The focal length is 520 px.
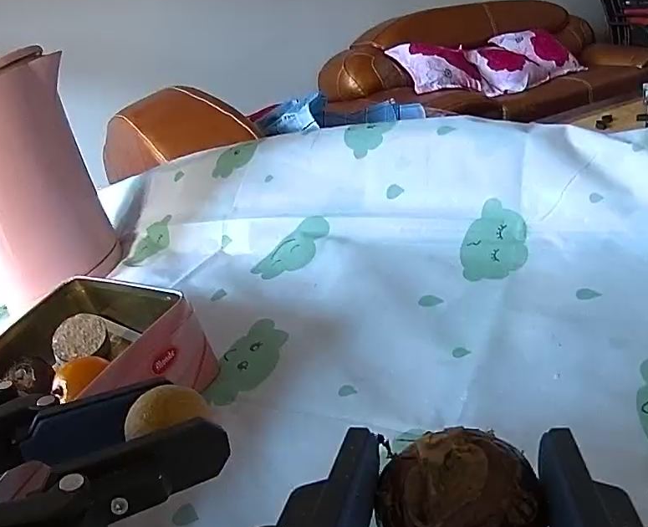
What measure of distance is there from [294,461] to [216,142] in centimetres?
123.8

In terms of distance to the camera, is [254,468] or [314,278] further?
[314,278]

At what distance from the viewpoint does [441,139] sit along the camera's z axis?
354 mm

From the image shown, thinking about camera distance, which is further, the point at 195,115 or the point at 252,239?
the point at 195,115

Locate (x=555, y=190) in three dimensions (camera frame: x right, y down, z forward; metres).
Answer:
(0.143, -0.048, 0.296)

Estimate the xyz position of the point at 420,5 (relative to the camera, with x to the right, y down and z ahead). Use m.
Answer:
(0.506, -1.612, 2.873)

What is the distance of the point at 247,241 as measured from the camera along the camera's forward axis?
411 mm

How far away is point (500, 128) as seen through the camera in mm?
338

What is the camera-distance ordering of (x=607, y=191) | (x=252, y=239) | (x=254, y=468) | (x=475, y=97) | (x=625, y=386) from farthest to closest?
(x=475, y=97) > (x=252, y=239) > (x=607, y=191) > (x=254, y=468) > (x=625, y=386)

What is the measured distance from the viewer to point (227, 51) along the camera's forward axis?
2493 mm

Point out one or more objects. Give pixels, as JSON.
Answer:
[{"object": "pink kettle", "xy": [15, 186]}]

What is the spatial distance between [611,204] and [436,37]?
8.875 ft

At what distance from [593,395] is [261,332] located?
18.5cm

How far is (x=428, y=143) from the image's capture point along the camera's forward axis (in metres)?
0.359

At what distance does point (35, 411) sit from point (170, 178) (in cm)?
38.4

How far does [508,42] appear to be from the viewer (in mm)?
2638

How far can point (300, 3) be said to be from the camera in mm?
2576

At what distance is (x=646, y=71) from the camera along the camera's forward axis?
257.8cm
